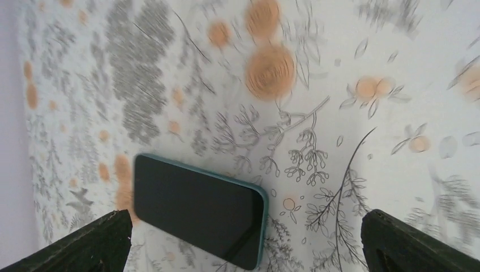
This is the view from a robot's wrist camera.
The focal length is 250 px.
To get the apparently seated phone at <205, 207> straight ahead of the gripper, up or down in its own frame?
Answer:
In the end effector's frame, pointing straight at the apparently seated phone at <205, 207> requires the gripper to move down.
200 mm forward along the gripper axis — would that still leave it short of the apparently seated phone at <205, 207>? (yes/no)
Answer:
no
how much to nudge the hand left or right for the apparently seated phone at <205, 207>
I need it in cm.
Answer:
For the fingers to line up with the apparently seated phone at <205, 207>, the hand should shift 3.3 cm left.
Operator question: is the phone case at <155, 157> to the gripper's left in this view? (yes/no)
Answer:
yes
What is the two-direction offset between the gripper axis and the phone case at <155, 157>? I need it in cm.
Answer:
To center the phone case at <155, 157> on the tool axis, the gripper moves 8.7 cm left and 4.9 cm down.
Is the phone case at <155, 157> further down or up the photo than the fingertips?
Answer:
The phone case at <155, 157> is further up in the photo.
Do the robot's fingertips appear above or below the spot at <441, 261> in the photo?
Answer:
The robot's fingertips appear above the spot at <441, 261> in the photo.
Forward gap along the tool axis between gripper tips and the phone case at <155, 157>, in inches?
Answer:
Measured along the approach axis, the fingertips are short of the phone case at <155, 157> by 5.3 in.
